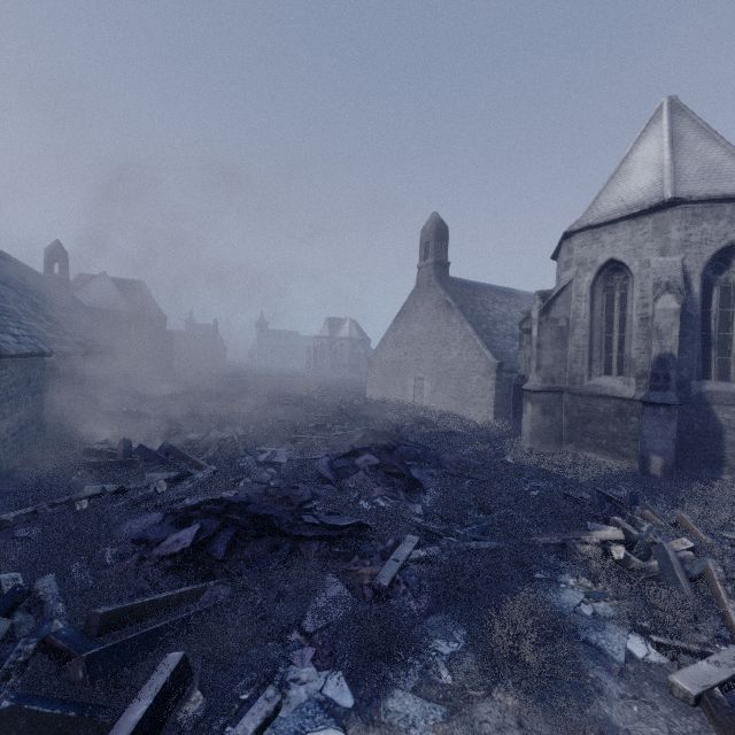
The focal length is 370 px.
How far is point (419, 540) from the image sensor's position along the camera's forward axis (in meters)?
5.87

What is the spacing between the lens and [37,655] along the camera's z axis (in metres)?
3.08

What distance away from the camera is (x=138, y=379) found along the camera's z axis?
38500mm

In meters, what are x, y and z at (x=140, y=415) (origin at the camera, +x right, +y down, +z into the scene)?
(-9.13, 1.92, 14.79)

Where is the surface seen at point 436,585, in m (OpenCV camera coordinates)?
(0.84, 2.63, 4.44)

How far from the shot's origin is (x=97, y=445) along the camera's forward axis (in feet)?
31.8

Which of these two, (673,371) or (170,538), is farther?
(673,371)

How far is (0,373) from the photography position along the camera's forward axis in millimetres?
8156

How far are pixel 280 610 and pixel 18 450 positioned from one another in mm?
9587

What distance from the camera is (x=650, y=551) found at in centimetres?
537

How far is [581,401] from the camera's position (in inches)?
455

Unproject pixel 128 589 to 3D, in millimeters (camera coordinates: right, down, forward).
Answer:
(-2652, 2461, 4070)

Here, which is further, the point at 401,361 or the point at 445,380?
the point at 401,361

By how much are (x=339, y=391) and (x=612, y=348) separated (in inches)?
1034

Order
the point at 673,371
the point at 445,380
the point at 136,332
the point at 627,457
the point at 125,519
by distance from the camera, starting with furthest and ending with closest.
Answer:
the point at 136,332, the point at 445,380, the point at 627,457, the point at 673,371, the point at 125,519

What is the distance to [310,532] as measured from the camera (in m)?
5.28

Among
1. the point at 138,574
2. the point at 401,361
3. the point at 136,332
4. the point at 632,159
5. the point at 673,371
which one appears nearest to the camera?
the point at 138,574

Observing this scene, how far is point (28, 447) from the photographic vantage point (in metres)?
9.94

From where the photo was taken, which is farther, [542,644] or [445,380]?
[445,380]

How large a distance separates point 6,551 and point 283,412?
12.8 m

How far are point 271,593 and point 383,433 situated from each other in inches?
311

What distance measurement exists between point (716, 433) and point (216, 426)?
1393 cm

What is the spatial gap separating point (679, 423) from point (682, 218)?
5.40 metres
